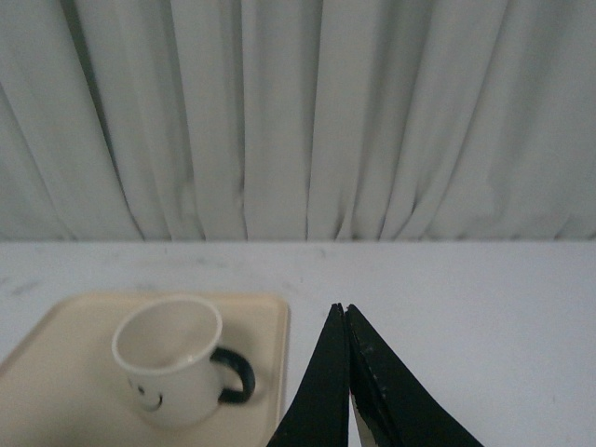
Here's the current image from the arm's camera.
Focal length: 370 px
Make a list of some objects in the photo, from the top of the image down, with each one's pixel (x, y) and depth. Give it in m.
1. white curtain: [120, 119], 0.514 m
2. white mug: [166, 349], 0.395 m
3. beige tray: [62, 386], 0.388 m

